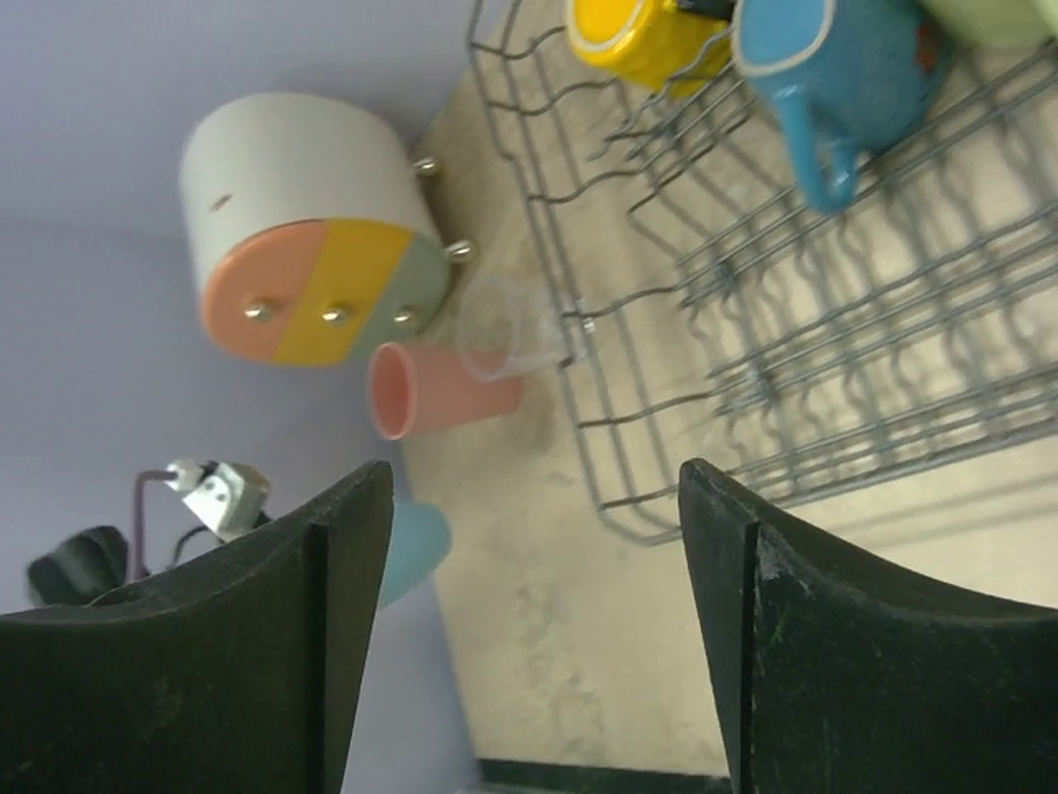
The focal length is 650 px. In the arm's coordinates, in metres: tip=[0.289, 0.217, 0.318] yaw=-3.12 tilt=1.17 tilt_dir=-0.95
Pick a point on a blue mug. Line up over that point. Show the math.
Blue mug: pixel (850, 73)
Going straight down, the gripper lands at: (1007, 423)
Offset right in the image: about -0.037 m
Offset up in the image: about 0.166 m
Image right, in the arm's axes = (cos(yaw), sin(yaw)) = (cos(-3.12), sin(-3.12)) = (-1.000, -0.022)
Image up, in the arm's axes = (-sin(yaw), cos(yaw)) = (0.022, -1.000)
Move = offset right * image right + offset up * image up = -0.037 * (-1.000, -0.022) + 0.166 * (0.022, -1.000) = (0.041, -0.165) m
Target = tip + move = (0.289, 0.217) + (0.041, -0.165) = (0.330, 0.052) m
Length of the move = sqrt(0.041^2 + (-0.165)^2) = 0.170 m
Lined up to begin with (within 0.02 m)? 0.170 >= 0.02, so no
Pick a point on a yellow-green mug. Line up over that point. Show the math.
Yellow-green mug: pixel (982, 28)
Going straight down, the gripper lands at: (1007, 423)
Offset right in the image: about -0.002 m
Offset up in the image: about 0.188 m
Image right, in the arm's axes = (cos(yaw), sin(yaw)) = (cos(-3.12), sin(-3.12)) = (-1.000, -0.022)
Image up, in the arm's axes = (-sin(yaw), cos(yaw)) = (0.022, -1.000)
Move = offset right * image right + offset up * image up = -0.002 * (-1.000, -0.022) + 0.188 * (0.022, -1.000) = (0.006, -0.188) m
Target = tip + move = (0.289, 0.217) + (0.006, -0.188) = (0.295, 0.029) m
Length of the move = sqrt(0.006^2 + (-0.188)^2) = 0.188 m
Lined up to begin with (within 0.02 m)? 0.188 >= 0.02, so no
